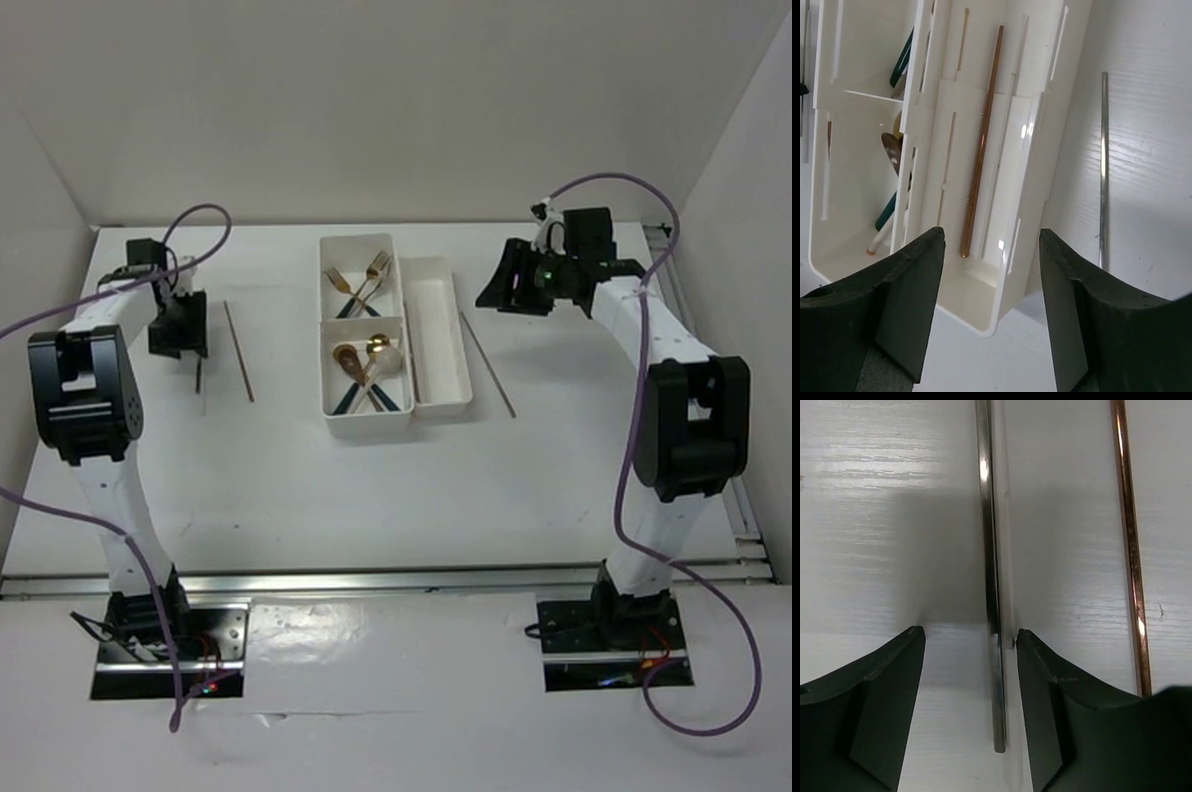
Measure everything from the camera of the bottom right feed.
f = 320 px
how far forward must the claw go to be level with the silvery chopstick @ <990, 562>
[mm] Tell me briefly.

The silvery chopstick @ <990, 562>: 18 mm.

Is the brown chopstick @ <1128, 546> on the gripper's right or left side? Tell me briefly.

Right!

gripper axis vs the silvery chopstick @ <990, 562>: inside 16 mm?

no

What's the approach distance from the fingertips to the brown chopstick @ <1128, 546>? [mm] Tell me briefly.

23 mm more.

